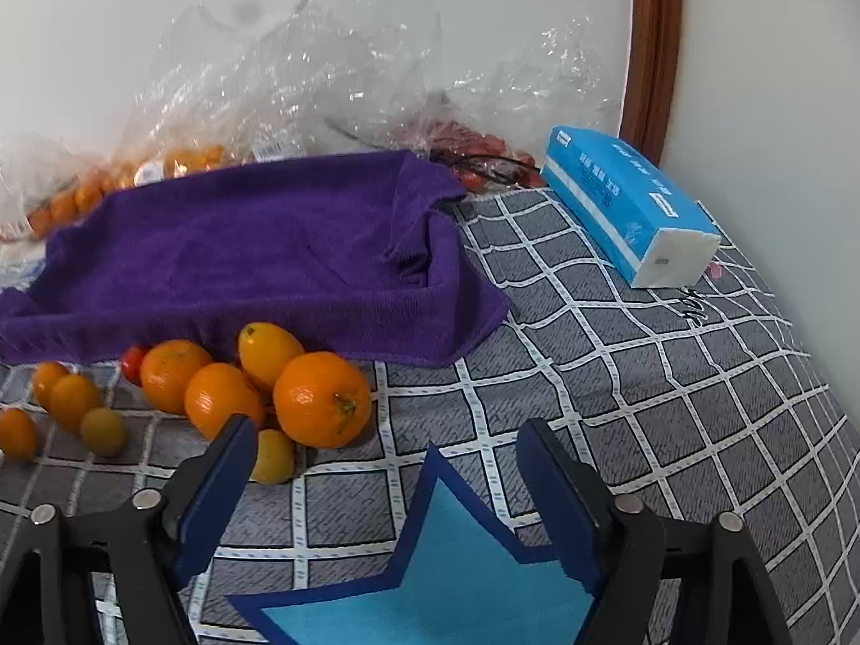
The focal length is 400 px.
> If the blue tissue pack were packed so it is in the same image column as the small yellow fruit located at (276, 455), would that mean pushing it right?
no
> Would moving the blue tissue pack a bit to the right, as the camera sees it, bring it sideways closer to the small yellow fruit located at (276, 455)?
no
